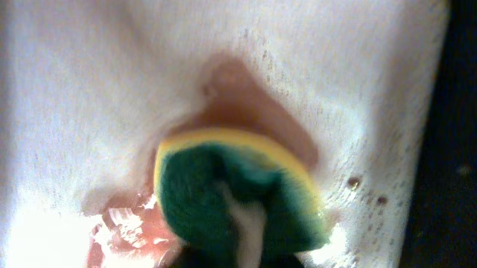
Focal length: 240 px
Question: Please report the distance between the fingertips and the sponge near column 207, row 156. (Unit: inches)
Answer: 1.2 inches

